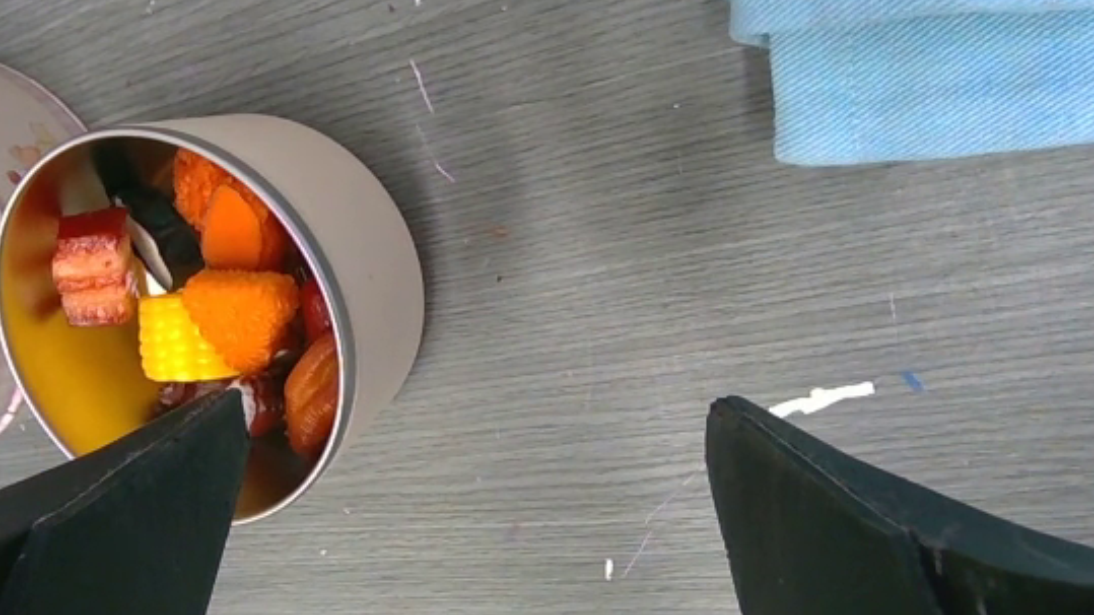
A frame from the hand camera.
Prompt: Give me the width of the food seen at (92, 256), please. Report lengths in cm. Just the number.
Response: 2.3

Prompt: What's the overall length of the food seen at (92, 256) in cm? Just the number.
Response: 3.5

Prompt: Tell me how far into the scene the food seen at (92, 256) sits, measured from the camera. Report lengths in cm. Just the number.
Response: 23.4

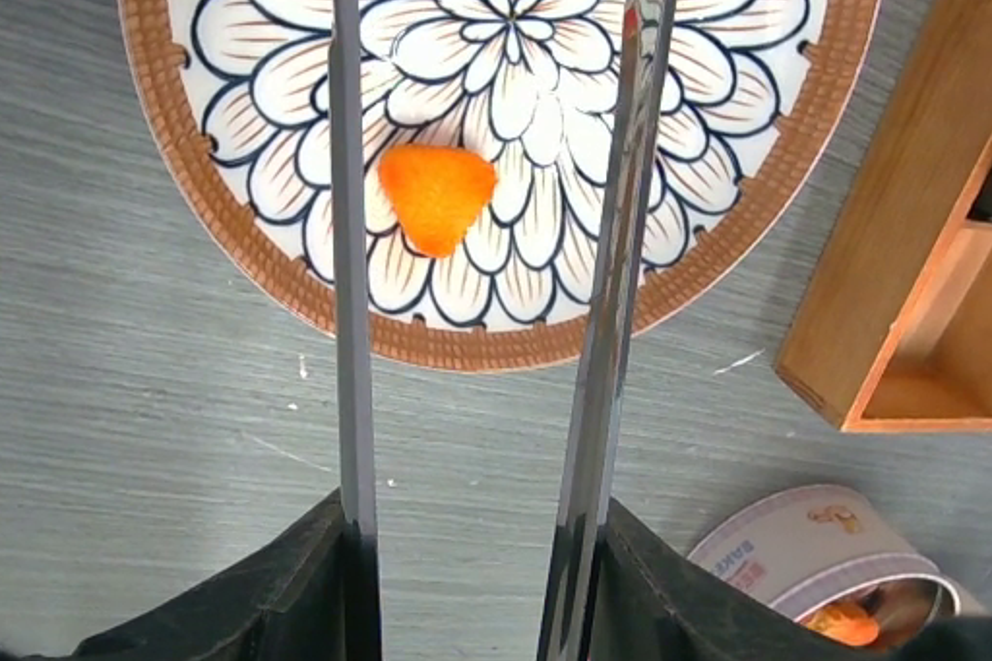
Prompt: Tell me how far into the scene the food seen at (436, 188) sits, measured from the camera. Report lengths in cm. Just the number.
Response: 22.6

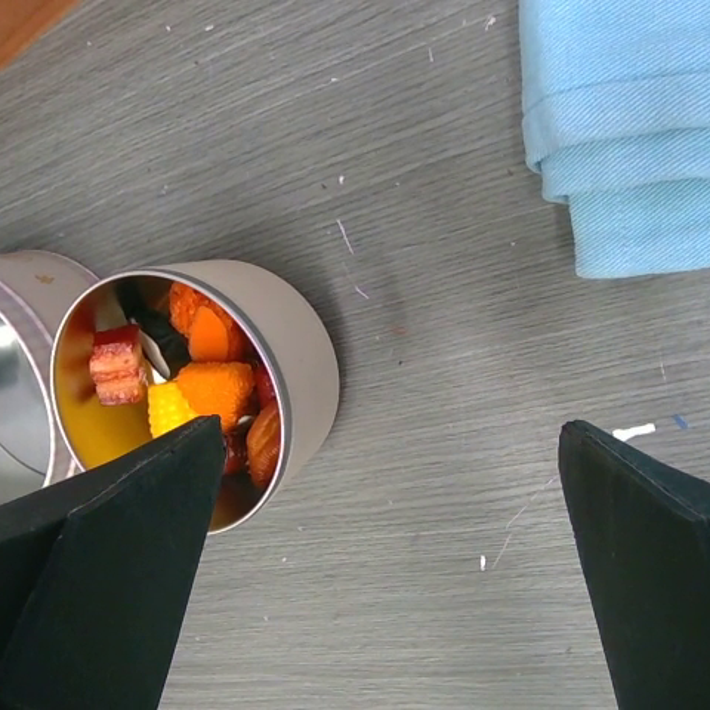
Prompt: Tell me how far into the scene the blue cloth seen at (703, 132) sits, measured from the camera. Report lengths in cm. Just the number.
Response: 17.7

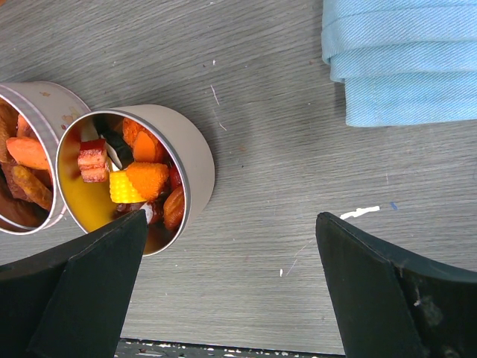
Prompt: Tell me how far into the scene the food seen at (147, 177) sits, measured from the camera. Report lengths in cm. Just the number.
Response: 23.1

